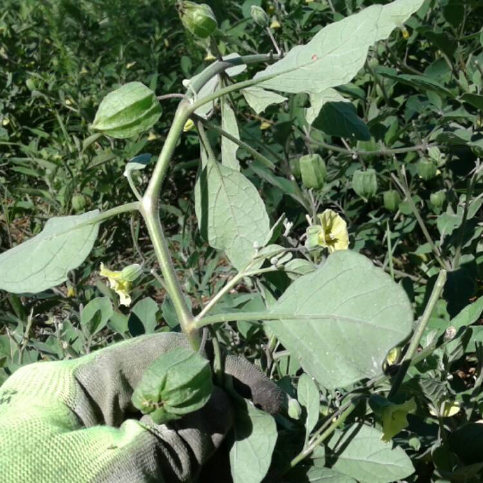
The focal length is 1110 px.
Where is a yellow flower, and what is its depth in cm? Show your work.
Pixel: (333, 231)
Endpoints: (326, 209), (338, 249)
Size in the image = √((338 - 326)² + (249 - 209)²) = 42 px
Real size ≈ 2.0 cm
Distance from the camera = focal length · real size / size in the image = 1110 · 2.0 / 42 = 52.9 cm
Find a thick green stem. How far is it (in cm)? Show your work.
Pixel: (158, 228)
Endpoints: (179, 105), (194, 348)
Size in the image = √((194 - 179)² + (348 - 105)²) = 243 px
Real size ≈ 9.6 cm
Distance from the camera = focal length · real size / size in the image = 1110 · 9.6 / 243 = 43.9 cm
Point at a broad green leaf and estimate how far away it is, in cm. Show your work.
Pixel: (342, 319)
Endpoints: (291, 353), (398, 284)
Size in the image = √((398 - 291)² + (353 - 284)²) = 127 px
Real size ≈ 4.5 cm
Distance from the camera = focal length · real size / size in the image = 1110 · 4.5 / 127 = 39.3 cm
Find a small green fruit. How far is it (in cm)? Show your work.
Pixel: (174, 386)
Endpoints: (140, 410), (207, 360)
Size in the image = √((207 - 140)² + (410 - 360)²) = 84 px
Real size ≈ 3.1 cm
Distance from the camera = focal length · real size / size in the image = 1110 · 3.1 / 84 = 41.0 cm
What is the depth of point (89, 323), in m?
0.585
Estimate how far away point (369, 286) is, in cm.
39.6
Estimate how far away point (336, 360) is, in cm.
39.8
